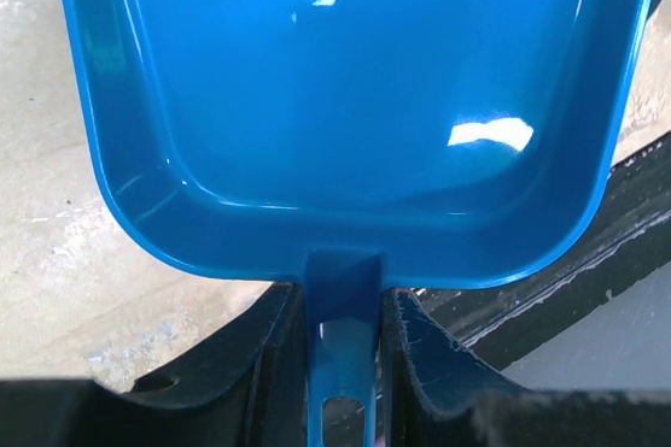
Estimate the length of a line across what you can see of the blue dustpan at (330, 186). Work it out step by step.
Physical size ≈ 11.4 cm
Edges: (100, 186), (604, 186)
Apparent size = 604 − 100 = 504 px
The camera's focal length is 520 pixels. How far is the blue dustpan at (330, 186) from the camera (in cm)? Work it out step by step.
Distance from the camera = focal length × physical size / apparent size = 520 × 11.4 / 504 = 11.8 cm
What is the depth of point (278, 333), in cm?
9.5
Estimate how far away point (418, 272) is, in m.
0.125
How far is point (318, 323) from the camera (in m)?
0.134
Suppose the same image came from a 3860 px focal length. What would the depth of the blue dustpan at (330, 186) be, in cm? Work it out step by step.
Distance from the camera = focal length × physical size / apparent size = 3860 × 11.4 / 504 = 87.3 cm
